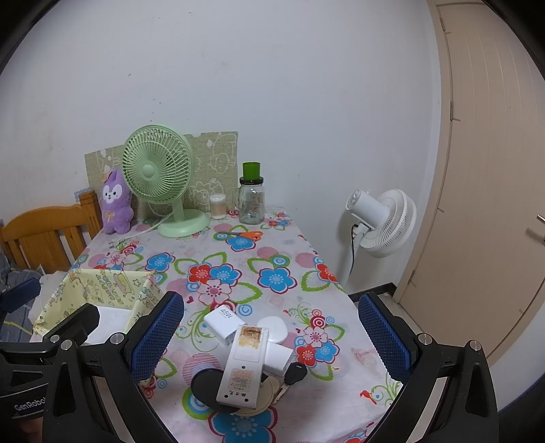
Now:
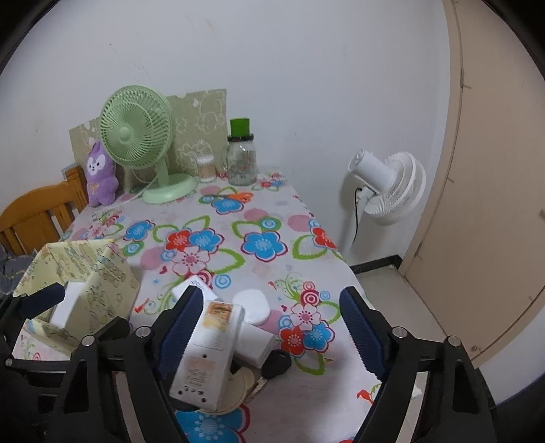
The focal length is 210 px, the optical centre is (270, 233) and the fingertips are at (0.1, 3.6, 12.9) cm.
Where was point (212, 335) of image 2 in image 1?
[247, 351]
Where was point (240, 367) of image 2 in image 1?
[267, 376]
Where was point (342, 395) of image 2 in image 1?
[347, 395]
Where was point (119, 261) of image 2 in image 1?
[156, 292]
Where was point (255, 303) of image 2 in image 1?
[275, 327]
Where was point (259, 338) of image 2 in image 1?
[282, 353]
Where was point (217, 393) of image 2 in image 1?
[256, 394]
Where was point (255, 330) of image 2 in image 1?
[279, 347]
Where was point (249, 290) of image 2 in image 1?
[269, 316]
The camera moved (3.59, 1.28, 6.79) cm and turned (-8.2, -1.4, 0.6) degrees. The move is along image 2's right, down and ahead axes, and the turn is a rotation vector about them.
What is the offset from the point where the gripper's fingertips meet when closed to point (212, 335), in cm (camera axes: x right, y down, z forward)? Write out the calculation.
Match in image 1: (247, 351)
Lens distortion: too large to triangulate
Depth by eye: about 18.4 cm
Right of the camera: about -5.8 cm
Down from the camera: about 10.1 cm
Offset = (right, down, depth) - fingertips = (-5.8, 10.1, 18.4) - (0.1, 3.6, 12.9) = (-5.9, 6.5, 5.5) cm
Would closing now pinch that exact spot? no
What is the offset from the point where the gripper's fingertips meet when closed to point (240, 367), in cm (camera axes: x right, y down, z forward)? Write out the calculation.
Match in image 1: (267, 376)
Lens distortion: too large to triangulate
Depth by eye: about 19.0 cm
Right of the camera: about -3.3 cm
Down from the camera: about 14.3 cm
Offset = (right, down, depth) - fingertips = (-3.3, 14.3, 19.0) - (0.1, 3.6, 12.9) = (-3.4, 10.7, 6.1) cm
Would closing now pinch that exact spot? no
